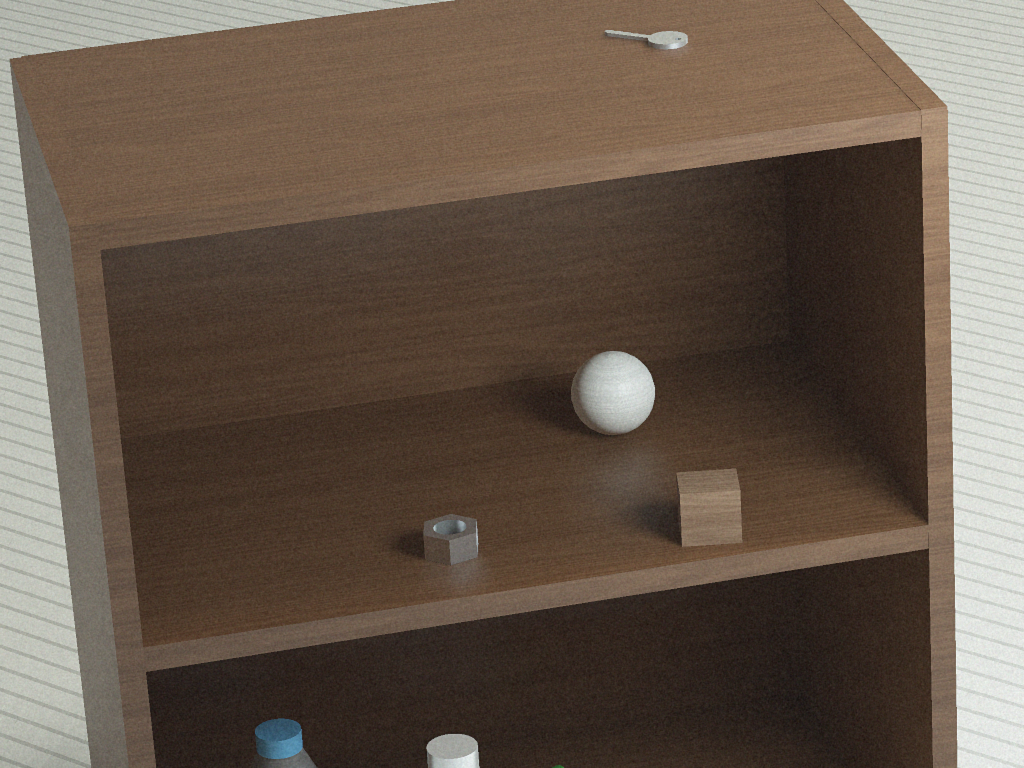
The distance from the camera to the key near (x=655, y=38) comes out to 2.49 metres.
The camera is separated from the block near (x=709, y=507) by 2.45 metres.
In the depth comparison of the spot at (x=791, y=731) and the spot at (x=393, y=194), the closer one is the spot at (x=393, y=194).
